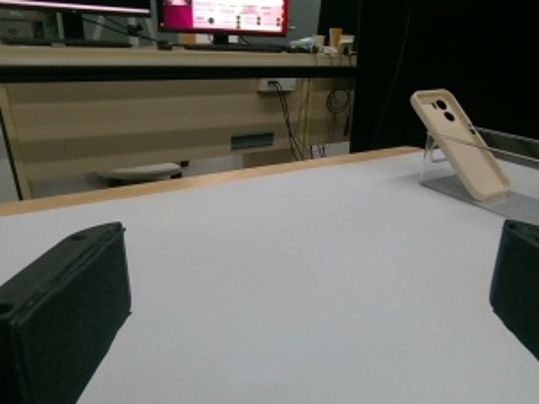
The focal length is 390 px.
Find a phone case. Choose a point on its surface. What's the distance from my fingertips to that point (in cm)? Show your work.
Where the fingertips would meet: at (303, 234), depth: about 11.2 cm
Phone case: at (484, 181), depth: about 48.1 cm
Ahead = object depth - fingertip depth = 48.1 - 11.2 = 36.9 cm
Right of the fingertips: about 26.4 cm
Down from the fingertips: about -4.5 cm
Distance = sqrt(ahead^2 + right^2 + down^2) = sqrt(36.9^2 + 26.4^2 + (-4.5)^2) = 45.6 cm
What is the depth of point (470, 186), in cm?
46.8
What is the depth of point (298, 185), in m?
0.509
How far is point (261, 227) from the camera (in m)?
0.387
